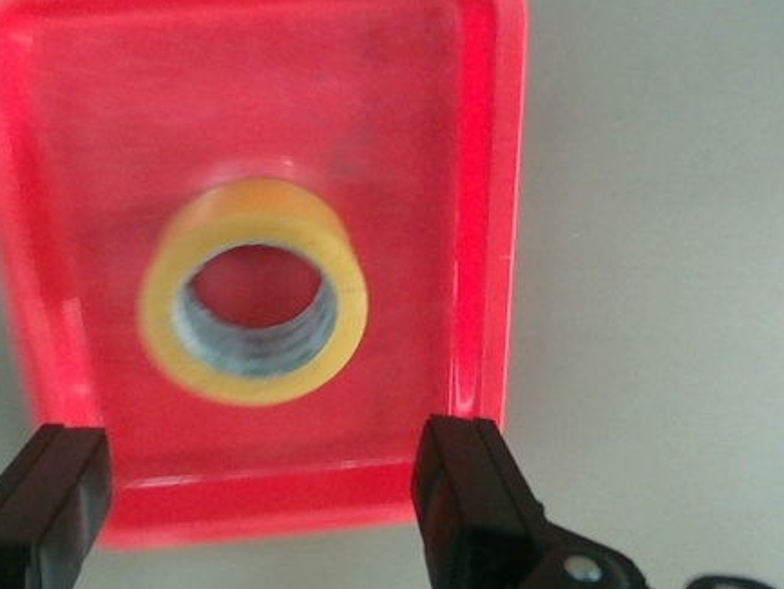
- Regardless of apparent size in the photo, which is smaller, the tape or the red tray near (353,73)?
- The tape.
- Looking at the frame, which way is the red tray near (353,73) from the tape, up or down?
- Up.
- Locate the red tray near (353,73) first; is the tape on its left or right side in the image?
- Left.
